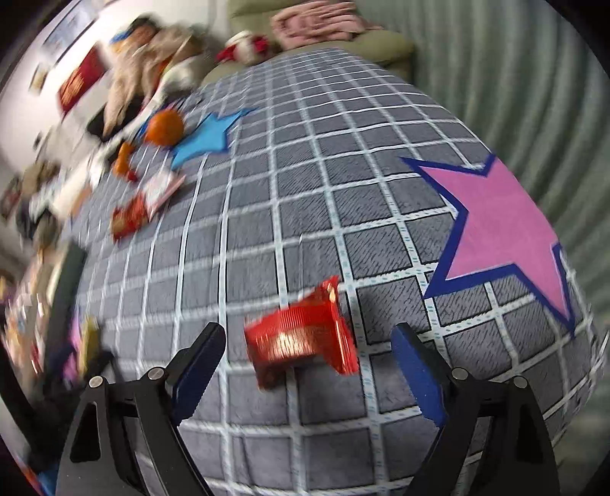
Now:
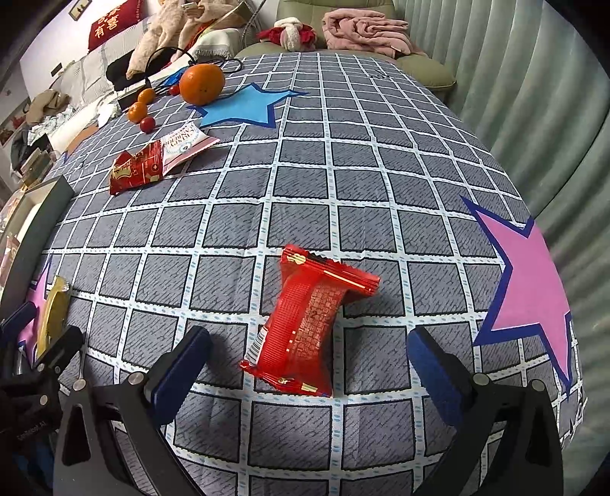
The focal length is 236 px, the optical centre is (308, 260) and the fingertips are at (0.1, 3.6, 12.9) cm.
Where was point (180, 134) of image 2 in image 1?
[156, 180]
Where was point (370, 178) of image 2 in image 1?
[307, 170]
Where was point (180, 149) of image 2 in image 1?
[158, 193]
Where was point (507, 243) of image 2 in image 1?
[459, 188]
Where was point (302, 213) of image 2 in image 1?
[251, 218]
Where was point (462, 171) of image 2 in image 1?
[404, 133]
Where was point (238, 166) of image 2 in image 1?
[203, 192]
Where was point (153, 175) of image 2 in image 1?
[143, 219]
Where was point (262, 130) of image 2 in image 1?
[219, 156]
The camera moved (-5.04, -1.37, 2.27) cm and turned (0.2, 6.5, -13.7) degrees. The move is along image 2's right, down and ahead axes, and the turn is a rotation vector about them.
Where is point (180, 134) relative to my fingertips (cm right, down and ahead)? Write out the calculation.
Same point in image 1: (156, 180)
Lens distortion: too large to triangulate
Depth ≈ 17.6 cm
Right of the camera ≈ -12.1 cm
Down from the camera ≈ -11.9 cm
From the fingertips = (right, down, depth) − fingertips = (-12.1, -11.9, 17.6) − (0.1, 3.6, 12.9) = (-12.2, -15.5, 4.7) cm
Between the fingers? no
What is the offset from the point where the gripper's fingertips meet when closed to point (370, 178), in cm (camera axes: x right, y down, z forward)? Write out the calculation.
Same point in image 1: (307, 170)
Lens distortion: small
Without the rotation = (307, 170) rotated by (-0.2, -6.5, 13.7) degrees = (302, 170)
Shift in x = 302 − 370 = -68 px
Pixels from centre = 302 − 308 = -6 px
Depth = (focal length × move right − pixels from centre × move ahead) ÷ shift = (236 × (-5.04) − (-6) × 2.27) ÷ (-68) = (-1189.44 − (-13.62)) ÷ (-68) = -1175.82 ÷ (-68) = 17.3 cm
Right of the camera ≈ 5.0 cm
Down from the camera ≈ -6.5 cm
From the fingertips = (right, down, depth) − fingertips = (5.0, -6.5, 17.3) − (0.1, 3.6, 12.9) = (4.9, -10.1, 4.4) cm
Between the fingers? no
